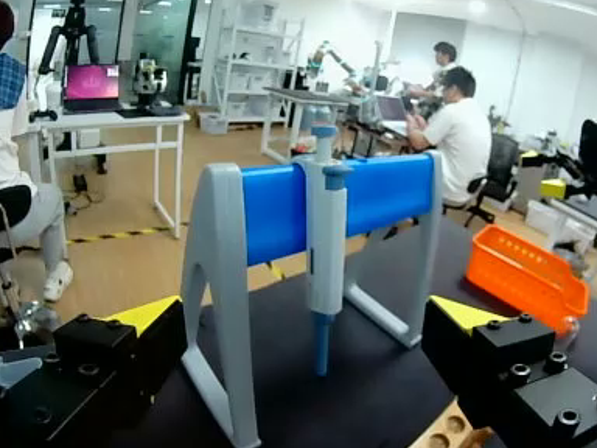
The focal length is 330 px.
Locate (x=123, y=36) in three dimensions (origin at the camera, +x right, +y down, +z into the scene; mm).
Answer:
(-2895, -2944, 4183)

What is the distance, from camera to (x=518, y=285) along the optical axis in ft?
1.754

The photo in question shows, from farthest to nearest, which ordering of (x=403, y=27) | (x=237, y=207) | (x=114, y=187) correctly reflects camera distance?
(x=403, y=27) > (x=114, y=187) > (x=237, y=207)

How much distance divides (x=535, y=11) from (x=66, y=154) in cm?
483.5

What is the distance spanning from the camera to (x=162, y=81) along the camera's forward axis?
61.16 inches

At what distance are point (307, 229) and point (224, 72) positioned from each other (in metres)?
4.503

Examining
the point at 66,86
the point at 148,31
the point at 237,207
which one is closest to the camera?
the point at 237,207

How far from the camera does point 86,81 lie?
1.483 metres

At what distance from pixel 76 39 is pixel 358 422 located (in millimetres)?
3045

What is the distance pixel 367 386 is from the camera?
38.2cm

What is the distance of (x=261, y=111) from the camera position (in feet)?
15.355

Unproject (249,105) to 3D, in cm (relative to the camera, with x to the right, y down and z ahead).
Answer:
(-71.4, -170.2, 451.1)

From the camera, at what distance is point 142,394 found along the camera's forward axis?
0.251ft

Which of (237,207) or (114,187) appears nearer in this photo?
(237,207)

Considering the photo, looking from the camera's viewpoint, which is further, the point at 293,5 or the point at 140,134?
the point at 293,5

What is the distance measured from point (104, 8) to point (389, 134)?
4.904 meters

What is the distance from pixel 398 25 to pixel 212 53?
367.1cm

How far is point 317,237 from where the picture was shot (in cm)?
24.4

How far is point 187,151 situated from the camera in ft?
10.815

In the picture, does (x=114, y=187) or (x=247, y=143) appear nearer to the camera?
(x=114, y=187)

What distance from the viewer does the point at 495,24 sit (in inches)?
152.29

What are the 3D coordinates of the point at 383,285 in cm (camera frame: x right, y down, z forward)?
(15.2, 11.4, 58.1)

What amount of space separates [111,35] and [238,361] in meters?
5.731
